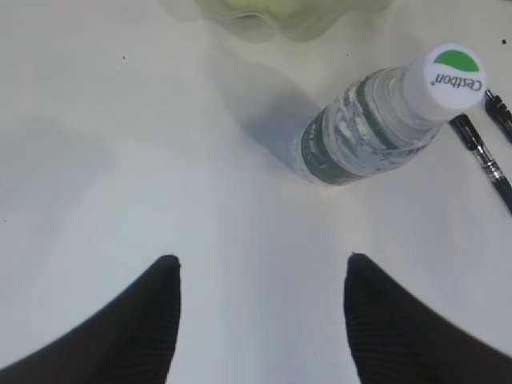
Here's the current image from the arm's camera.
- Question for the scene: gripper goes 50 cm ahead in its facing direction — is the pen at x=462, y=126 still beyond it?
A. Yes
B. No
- B.
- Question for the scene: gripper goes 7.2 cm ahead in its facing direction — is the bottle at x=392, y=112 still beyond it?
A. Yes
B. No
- A.
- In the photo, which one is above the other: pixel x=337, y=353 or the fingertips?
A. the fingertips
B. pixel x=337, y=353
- A.
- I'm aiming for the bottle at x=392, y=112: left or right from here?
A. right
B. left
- A.
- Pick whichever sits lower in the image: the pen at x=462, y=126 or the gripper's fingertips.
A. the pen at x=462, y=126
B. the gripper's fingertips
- B.
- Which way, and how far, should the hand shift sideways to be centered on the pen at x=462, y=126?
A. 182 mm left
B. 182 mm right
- B.
